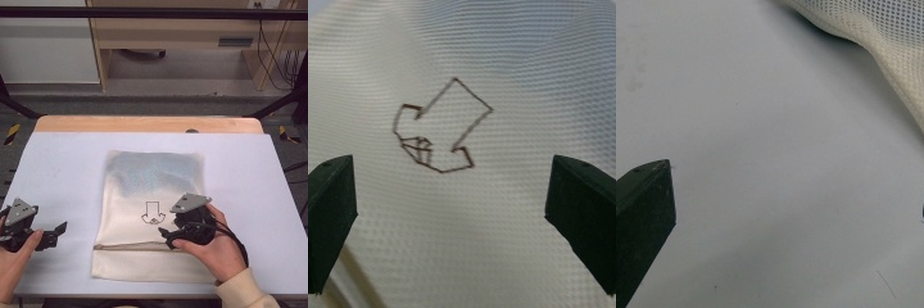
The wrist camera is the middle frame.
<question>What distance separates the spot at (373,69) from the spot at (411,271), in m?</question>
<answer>Around 0.139 m.</answer>
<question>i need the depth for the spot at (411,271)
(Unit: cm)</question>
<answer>Estimated at 13.9 cm.</answer>
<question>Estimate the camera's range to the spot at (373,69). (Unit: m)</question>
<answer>0.196 m.</answer>
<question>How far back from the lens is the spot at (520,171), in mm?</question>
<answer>Approximately 181 mm.</answer>
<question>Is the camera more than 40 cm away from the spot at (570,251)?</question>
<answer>No</answer>
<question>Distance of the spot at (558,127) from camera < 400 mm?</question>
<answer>Yes</answer>
